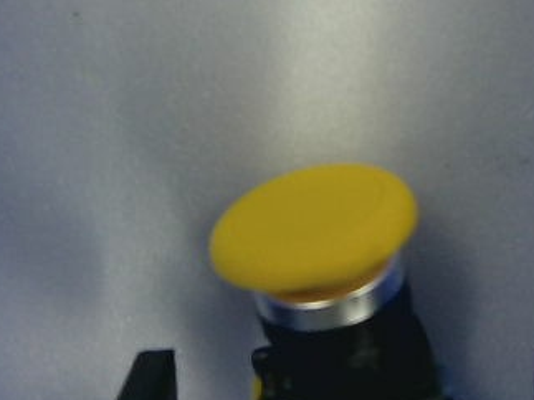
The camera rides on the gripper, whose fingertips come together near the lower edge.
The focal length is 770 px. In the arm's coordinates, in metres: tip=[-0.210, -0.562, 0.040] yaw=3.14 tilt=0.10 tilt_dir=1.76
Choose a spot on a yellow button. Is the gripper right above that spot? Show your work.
Yellow button: at (324, 227)
Spot straight below the gripper: (354, 380)
Offset right in the image ≈ -0.005 m
Offset up in the image ≈ 0.037 m
Image right, in the arm's axes = (cos(yaw), sin(yaw)) = (cos(3.14), sin(3.14)) = (-1.000, 0.002)
Image up, in the arm's axes = (-sin(yaw), cos(yaw)) = (-0.002, -1.000)
Move = offset right × image right + offset up × image up = -0.005 × (-1.000, 0.002) + 0.037 × (-0.002, -1.000) = (0.005, -0.037) m
Target = tip + move = (-0.210, -0.562) + (0.005, -0.037) = (-0.205, -0.599) m
Distance to move = √(0.005² + (-0.037)²) = 0.037 m
Lined up (within 0.02 m)? 0.037 ≥ 0.02, so no
